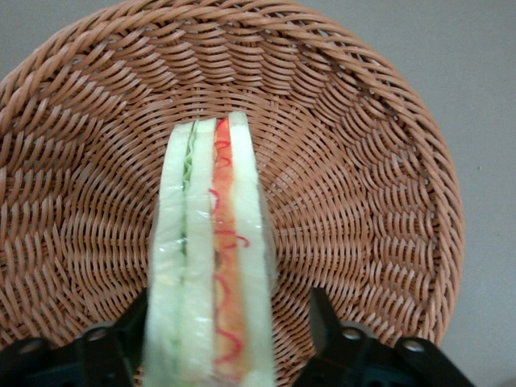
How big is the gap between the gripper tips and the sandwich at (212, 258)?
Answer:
approx. 0.042 meters
